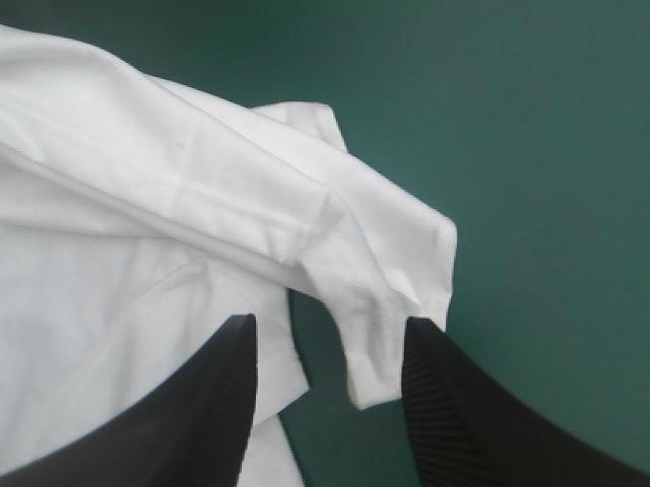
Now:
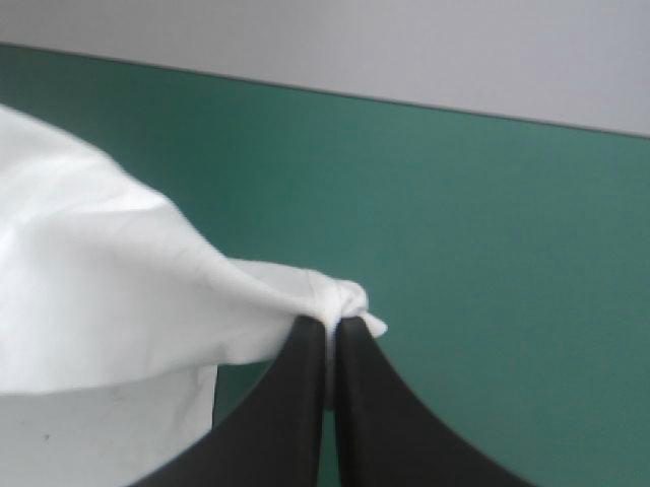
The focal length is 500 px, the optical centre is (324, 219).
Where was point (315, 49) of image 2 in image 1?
out of view
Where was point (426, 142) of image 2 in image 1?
out of view
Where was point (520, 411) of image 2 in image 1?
[615, 236]
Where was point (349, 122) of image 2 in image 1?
out of view
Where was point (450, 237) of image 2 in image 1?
[536, 20]
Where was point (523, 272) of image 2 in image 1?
[637, 61]
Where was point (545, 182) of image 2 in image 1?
out of view
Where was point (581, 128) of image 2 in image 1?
out of view
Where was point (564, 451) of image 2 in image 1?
out of view
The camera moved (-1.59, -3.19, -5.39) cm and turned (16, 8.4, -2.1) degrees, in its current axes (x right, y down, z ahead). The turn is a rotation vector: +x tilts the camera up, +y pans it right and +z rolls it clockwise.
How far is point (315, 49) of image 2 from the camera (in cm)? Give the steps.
Same point in image 1: out of view, so can't triangulate
Depth by eye: about 38.9 cm
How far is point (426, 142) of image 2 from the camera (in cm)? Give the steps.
Same point in image 1: out of view, so can't triangulate
Depth by eye: about 35.6 cm
